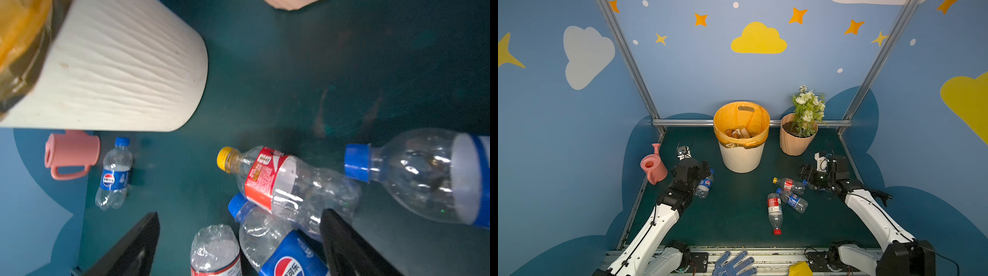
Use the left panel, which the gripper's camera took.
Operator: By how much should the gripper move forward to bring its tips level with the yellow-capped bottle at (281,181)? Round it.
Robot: Around 7 cm to go.
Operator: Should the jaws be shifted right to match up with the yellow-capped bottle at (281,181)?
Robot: yes
